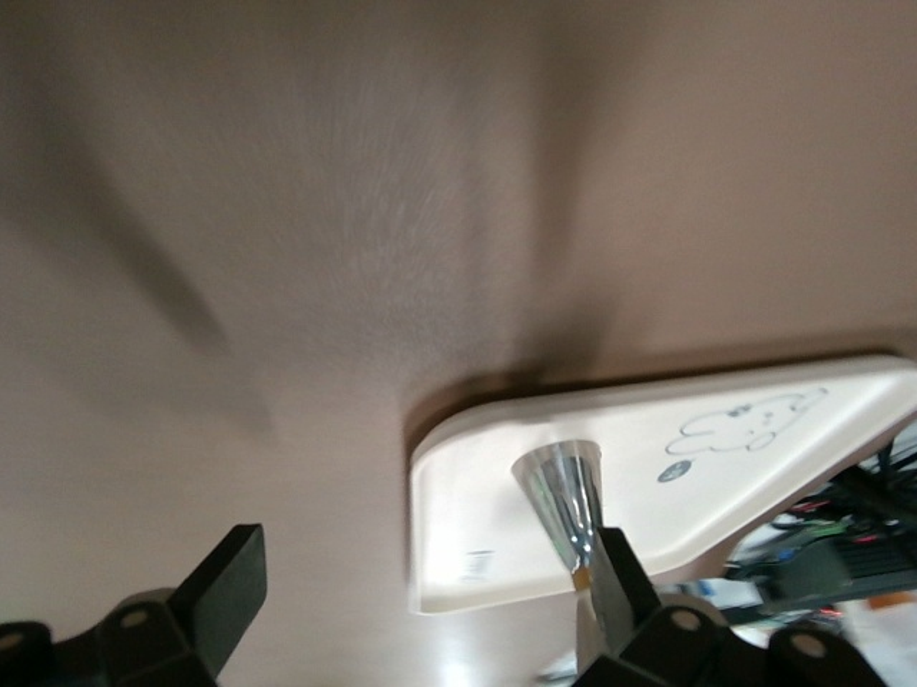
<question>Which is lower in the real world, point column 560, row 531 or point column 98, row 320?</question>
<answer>point column 98, row 320</answer>
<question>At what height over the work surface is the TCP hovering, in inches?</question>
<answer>2.1</answer>
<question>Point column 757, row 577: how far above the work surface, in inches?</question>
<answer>0.6</answer>
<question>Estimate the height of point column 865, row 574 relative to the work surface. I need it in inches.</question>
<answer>1.6</answer>
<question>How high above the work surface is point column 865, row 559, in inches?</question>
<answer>1.3</answer>
